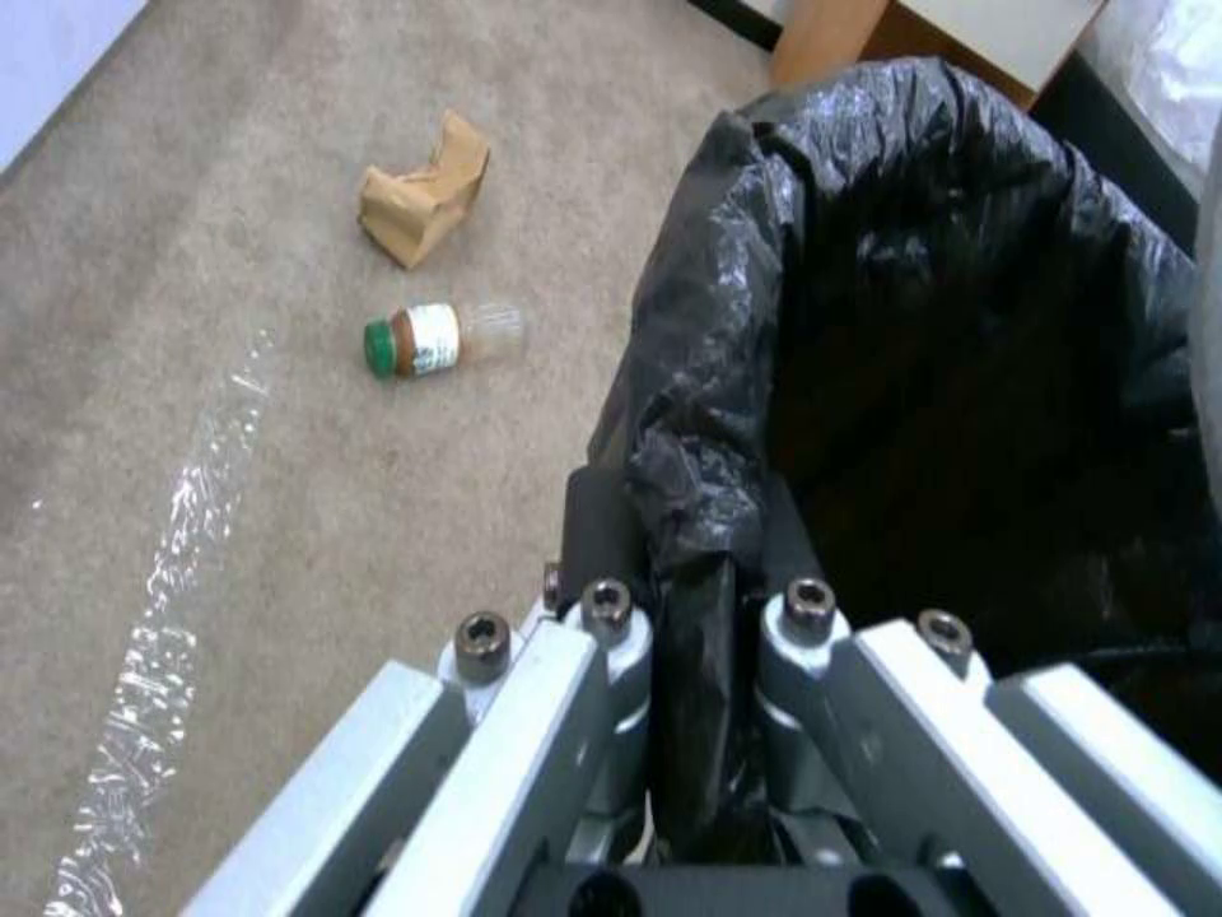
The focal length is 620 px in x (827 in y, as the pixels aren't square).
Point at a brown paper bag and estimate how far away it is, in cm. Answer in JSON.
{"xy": [409, 212], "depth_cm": 67.2}
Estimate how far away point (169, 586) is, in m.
0.48
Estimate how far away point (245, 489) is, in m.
0.53
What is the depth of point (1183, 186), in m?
1.08
